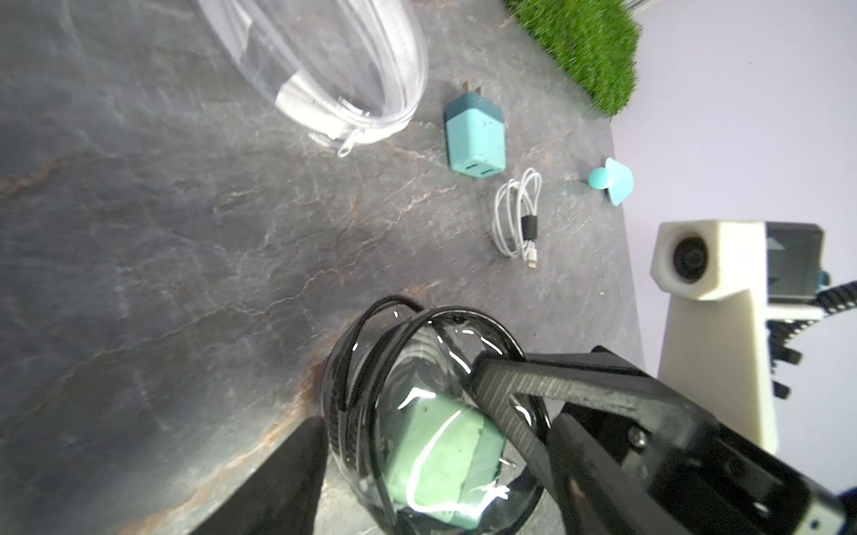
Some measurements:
In the eye-in-hand camera, the up/down gap between the gripper's aim and the teal adapter is eight centimetres up.
To reach the teal adapter, the hand has to go right.
Only counting the approach direction, the teal adapter is forward of the fingertip plane by sixteen centimetres.
